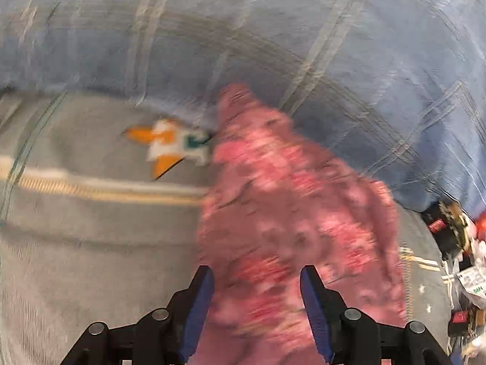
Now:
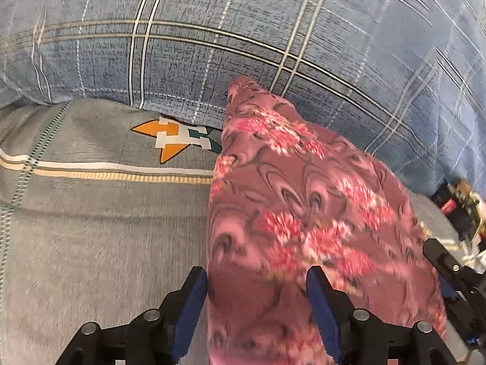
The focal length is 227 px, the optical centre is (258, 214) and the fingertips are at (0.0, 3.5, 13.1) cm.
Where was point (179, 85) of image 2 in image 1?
[183, 87]
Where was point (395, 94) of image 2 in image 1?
[409, 121]
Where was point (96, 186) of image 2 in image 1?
[84, 204]
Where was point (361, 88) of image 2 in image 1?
[377, 112]
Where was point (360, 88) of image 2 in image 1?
[375, 112]
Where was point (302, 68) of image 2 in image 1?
[317, 85]
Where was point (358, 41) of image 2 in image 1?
[384, 63]
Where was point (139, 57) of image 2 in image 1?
[141, 51]
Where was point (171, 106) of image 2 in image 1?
[173, 105]
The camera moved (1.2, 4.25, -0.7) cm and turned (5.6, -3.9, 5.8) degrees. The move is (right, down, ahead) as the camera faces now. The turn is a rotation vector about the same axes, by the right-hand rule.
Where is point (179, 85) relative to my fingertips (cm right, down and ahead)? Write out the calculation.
In image 1: (183, 87)
Lens distortion: too large to triangulate
Estimated depth ≈ 20.2 cm
Right of the camera ≈ -8.4 cm
Down from the camera ≈ -13.6 cm
From the fingertips = (right, down, depth) - fingertips = (-8.4, -13.6, 20.2) - (0.0, 3.5, 13.1) = (-8.4, -17.1, 7.1) cm
Would closing now pinch that exact spot? no
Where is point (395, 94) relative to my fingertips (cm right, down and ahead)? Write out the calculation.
In image 1: (409, 121)
Lens distortion: too large to triangulate
Estimated depth ≈ 21.8 cm
Right of the camera ≈ 17.3 cm
Down from the camera ≈ -15.1 cm
From the fingertips = (right, down, depth) - fingertips = (17.3, -15.1, 21.8) - (0.0, 3.5, 13.1) = (17.3, -18.6, 8.7) cm
Would closing now pinch that exact spot? no
